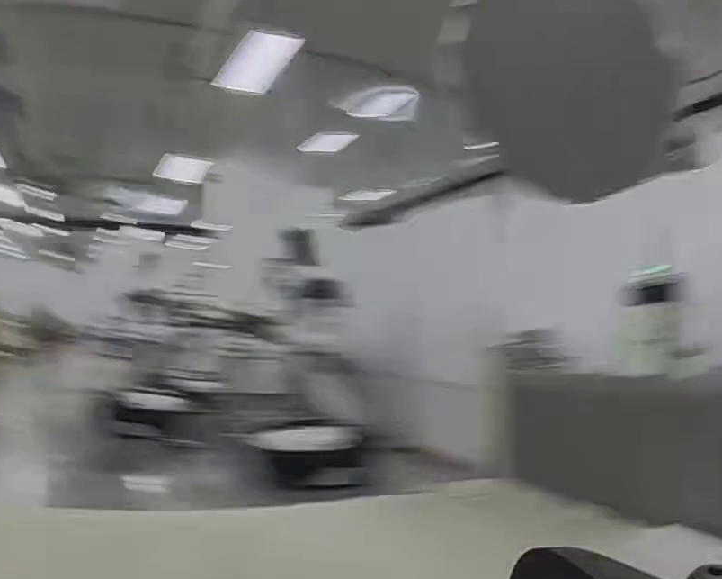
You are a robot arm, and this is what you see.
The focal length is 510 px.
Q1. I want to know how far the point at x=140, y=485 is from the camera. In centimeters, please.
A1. 269.3 centimeters

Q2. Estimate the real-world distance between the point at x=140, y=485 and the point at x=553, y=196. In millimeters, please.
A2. 2646 millimeters

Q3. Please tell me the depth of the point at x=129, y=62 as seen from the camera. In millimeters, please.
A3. 7015 millimeters

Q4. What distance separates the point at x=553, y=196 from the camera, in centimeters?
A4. 170.8 centimeters

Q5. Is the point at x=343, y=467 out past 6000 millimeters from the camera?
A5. no

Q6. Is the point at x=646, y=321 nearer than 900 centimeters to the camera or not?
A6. yes

